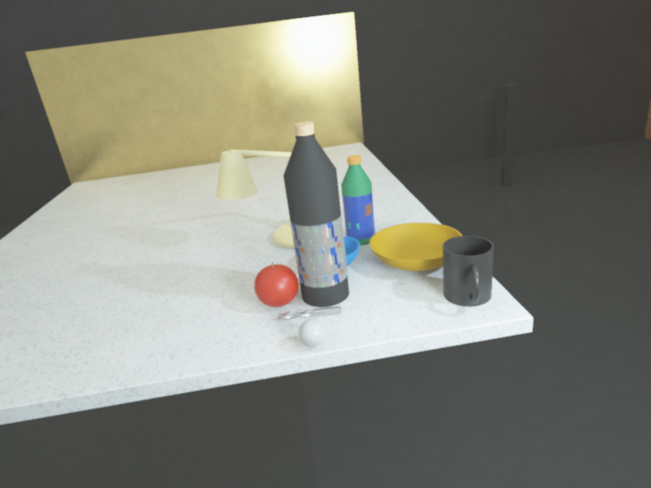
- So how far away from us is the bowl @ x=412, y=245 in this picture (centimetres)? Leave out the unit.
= 99.0
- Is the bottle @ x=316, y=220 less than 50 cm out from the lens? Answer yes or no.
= No
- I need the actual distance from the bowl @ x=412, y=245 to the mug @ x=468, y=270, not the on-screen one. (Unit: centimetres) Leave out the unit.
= 25.1
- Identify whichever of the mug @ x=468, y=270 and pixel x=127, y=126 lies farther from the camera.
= pixel x=127, y=126
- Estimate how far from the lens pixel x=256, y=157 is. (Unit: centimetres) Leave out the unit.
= 192.7
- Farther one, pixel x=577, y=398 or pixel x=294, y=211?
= pixel x=577, y=398
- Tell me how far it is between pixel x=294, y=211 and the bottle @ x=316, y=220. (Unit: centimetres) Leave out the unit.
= 4.0
